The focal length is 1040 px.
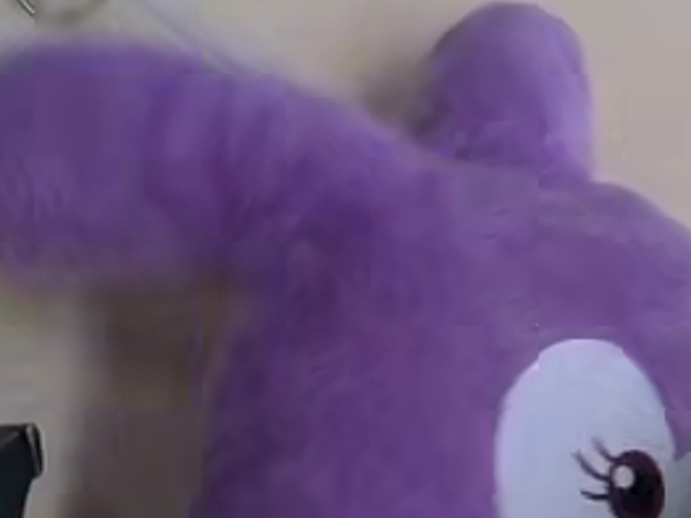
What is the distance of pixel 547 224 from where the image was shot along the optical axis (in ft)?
0.360

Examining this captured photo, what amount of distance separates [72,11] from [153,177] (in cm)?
5.6

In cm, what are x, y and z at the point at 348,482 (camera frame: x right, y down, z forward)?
(0.0, 2.1, 9.4)

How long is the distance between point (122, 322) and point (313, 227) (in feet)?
0.137

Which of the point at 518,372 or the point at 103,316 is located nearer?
the point at 518,372

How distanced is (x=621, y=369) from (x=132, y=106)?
0.192ft

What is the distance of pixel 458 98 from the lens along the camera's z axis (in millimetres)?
145

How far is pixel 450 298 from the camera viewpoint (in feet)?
0.332

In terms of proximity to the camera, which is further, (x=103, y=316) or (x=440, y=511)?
(x=103, y=316)

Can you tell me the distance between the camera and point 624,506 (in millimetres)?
97

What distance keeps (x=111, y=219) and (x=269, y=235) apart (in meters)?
0.018

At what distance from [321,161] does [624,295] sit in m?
0.034

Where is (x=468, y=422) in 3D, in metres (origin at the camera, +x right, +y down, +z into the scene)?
(0.012, 0.015, 0.096)

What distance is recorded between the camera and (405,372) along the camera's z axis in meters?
0.098

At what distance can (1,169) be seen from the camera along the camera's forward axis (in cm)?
11.3

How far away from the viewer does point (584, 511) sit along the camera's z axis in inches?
3.79

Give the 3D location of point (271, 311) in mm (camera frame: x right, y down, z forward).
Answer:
(-7, 5, 103)

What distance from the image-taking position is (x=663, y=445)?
10.0 cm

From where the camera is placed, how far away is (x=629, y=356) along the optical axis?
0.102 meters
